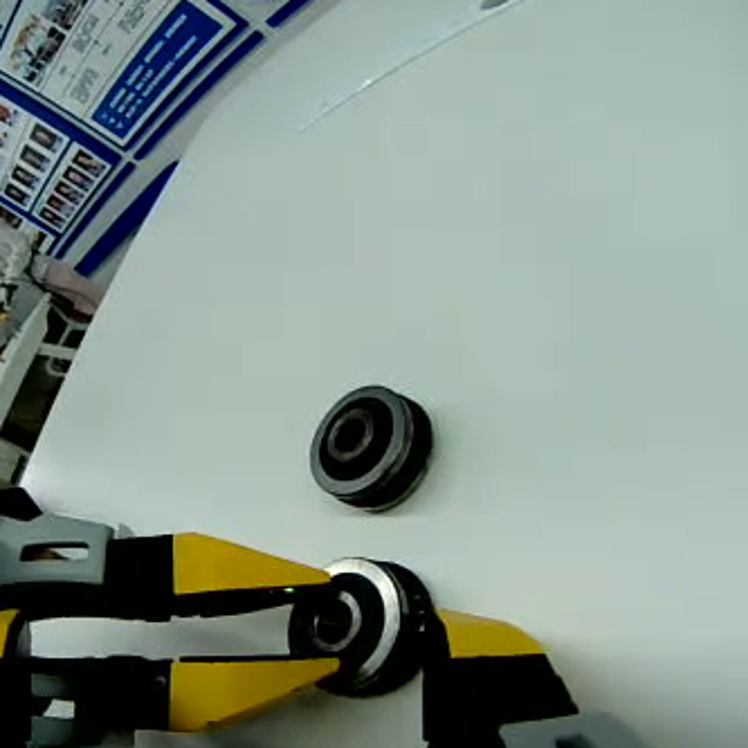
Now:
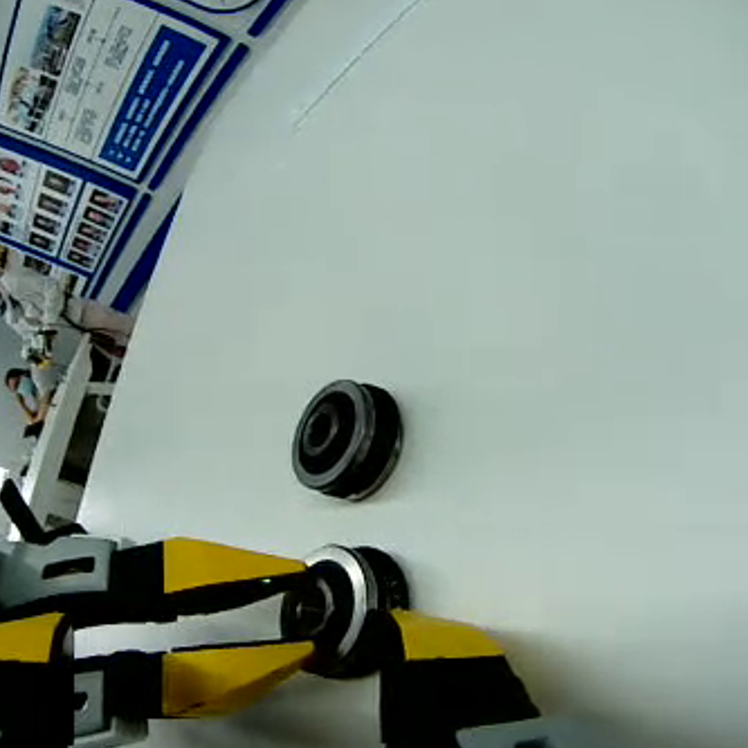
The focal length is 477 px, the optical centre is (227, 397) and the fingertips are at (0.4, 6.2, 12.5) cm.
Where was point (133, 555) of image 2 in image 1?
[134, 547]
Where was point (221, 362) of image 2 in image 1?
[214, 347]
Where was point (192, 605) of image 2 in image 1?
[196, 608]
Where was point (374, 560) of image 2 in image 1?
[401, 575]
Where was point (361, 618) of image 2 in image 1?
[393, 633]
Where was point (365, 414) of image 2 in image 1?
[403, 424]
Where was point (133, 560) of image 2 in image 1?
[134, 552]
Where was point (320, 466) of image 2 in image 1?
[348, 472]
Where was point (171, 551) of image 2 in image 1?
[183, 548]
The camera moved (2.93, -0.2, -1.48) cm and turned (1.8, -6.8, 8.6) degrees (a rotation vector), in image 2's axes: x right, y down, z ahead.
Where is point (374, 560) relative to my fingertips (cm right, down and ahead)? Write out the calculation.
Same point in image 1: (401, 575)
Lens distortion: too large to triangulate
Depth ≈ 13.1 cm
Right of the camera ≈ 4.4 cm
Down from the camera ≈ 4.8 cm
Offset = (right, down, depth) - fingertips = (4.4, 4.8, 13.1) - (0.4, 6.2, 12.5) = (4.0, -1.4, 0.6) cm
Would closing now pinch that exact spot? maybe
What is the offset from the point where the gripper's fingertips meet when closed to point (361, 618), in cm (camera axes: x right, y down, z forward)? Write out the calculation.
Same point in image 1: (393, 633)
Lens distortion: too large to triangulate
Depth ≈ 11.8 cm
Right of the camera ≈ 3.7 cm
Down from the camera ≈ 6.1 cm
Offset = (right, down, depth) - fingertips = (3.7, 6.1, 11.8) - (0.4, 6.2, 12.5) = (3.3, -0.1, -0.7) cm
Would closing now pinch that exact spot? maybe
